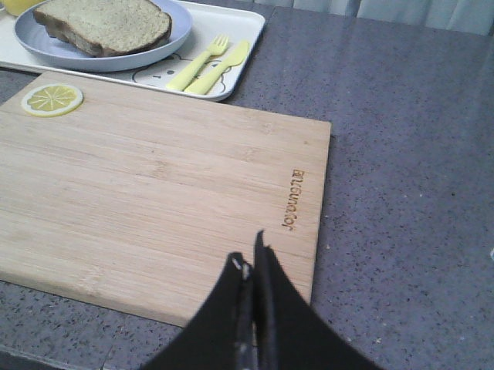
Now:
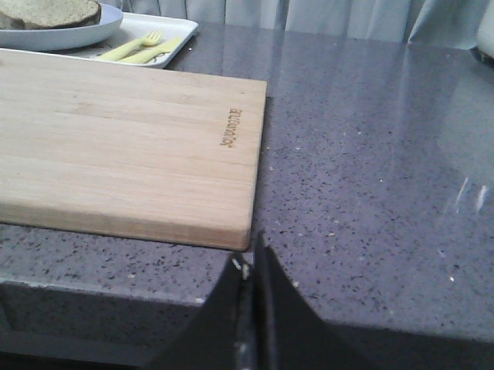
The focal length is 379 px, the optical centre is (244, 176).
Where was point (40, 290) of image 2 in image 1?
out of view
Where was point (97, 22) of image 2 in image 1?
[168, 39]
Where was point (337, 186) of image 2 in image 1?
[390, 274]
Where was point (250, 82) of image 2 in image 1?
[314, 124]
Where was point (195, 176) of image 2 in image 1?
hidden
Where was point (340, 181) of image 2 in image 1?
[394, 267]
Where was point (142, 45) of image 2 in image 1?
[210, 55]
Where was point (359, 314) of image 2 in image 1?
out of view
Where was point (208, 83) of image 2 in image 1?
[273, 128]
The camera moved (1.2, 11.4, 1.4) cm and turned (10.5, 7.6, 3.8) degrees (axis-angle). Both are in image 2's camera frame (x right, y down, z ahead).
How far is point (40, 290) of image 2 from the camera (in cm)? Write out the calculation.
Match in image 1: out of view, so can't triangulate
Estimated depth ≈ 17.7 cm
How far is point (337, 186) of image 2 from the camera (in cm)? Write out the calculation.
Match in image 1: (390, 274)
Lens distortion: small
With the camera's turn undone = (390, 274) rotated by (-10.5, -7.6, -3.8) degrees = (350, 338)
Parallax in y = 338 - 186 = 152 px
Pixels from centre = 338 - 176 = 162 px
Depth = (focal length · move down - pixels from centre · move ahead) / parallax = (379 · 11.4 - 162 · 1.4) / 152 = (4320.6 - 226.8) / 152 = 4093.8 / 152 = 26.9 cm
